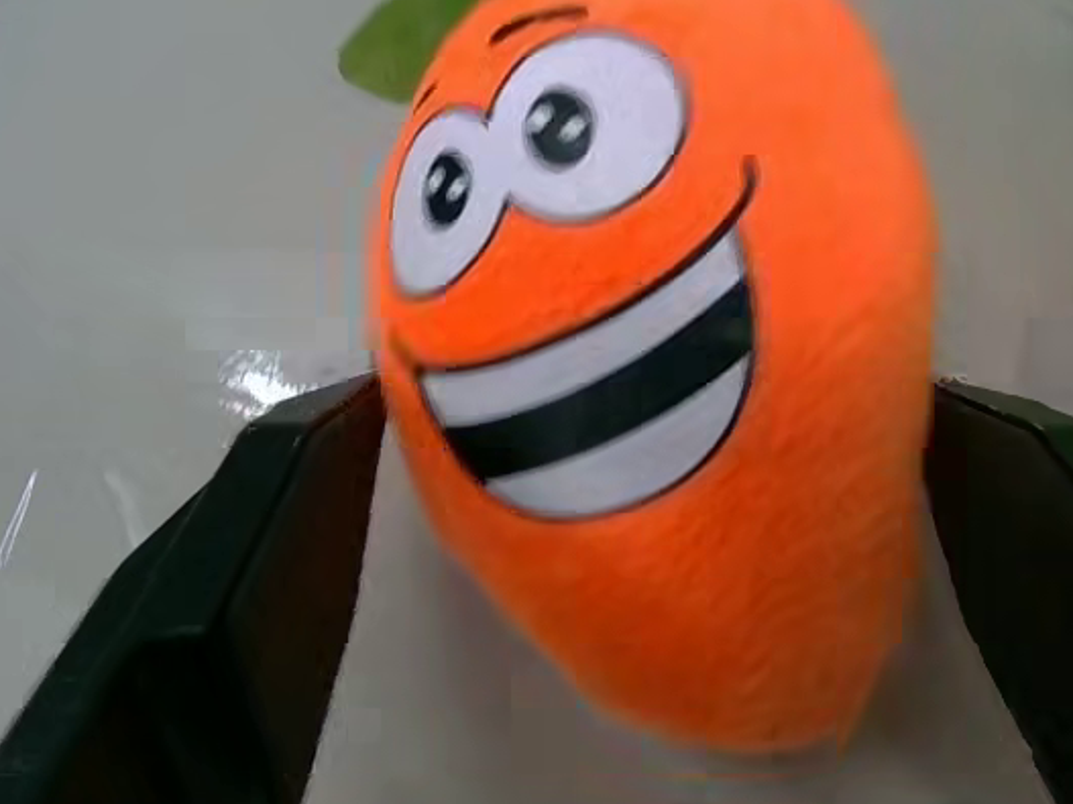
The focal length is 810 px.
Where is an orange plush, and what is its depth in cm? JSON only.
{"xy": [654, 233], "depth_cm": 8.2}
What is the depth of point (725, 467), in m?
0.08
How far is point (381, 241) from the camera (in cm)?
10.2
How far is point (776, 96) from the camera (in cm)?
8.4
